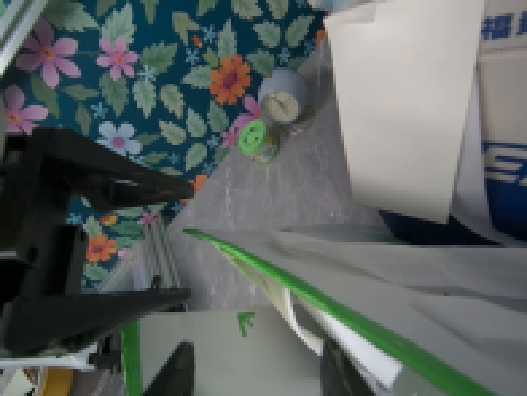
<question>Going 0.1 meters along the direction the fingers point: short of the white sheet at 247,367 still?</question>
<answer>no</answer>
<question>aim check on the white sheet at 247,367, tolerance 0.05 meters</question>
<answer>no</answer>
